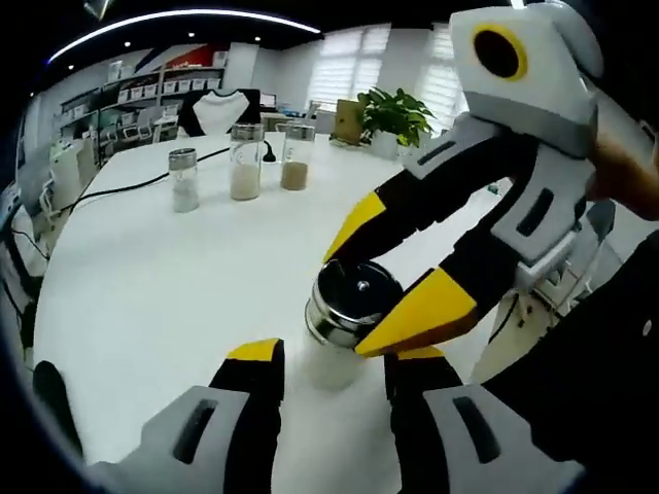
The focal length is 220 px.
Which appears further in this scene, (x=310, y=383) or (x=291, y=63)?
(x=291, y=63)

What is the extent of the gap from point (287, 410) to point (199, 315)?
0.103 meters

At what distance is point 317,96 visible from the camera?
3311 mm

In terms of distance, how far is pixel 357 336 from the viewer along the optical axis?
87mm

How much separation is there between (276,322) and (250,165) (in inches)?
9.55

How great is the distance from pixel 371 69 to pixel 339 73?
0.686 meters

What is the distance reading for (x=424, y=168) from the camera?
3.95 inches

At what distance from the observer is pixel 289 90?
3.752 meters

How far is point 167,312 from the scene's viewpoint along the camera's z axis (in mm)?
137

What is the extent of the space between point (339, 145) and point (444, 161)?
3.119 feet

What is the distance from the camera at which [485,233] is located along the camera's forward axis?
2.46 inches

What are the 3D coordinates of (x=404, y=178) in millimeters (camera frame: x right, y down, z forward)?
(35, -35, 107)

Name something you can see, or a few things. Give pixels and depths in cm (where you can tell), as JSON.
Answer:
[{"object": "seasoning bottle", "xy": [348, 301], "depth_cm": 9.0}, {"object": "black cable", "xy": [117, 189]}, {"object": "potted plant", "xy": [396, 108], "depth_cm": 83.2}, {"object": "white table", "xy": [154, 288], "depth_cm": 14.9}]

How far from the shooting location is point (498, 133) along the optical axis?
76 millimetres

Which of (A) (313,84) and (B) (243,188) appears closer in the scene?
(B) (243,188)

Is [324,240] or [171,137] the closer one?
[324,240]

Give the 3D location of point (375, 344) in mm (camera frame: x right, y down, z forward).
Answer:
(14, 35, 71)

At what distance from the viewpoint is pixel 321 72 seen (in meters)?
3.047
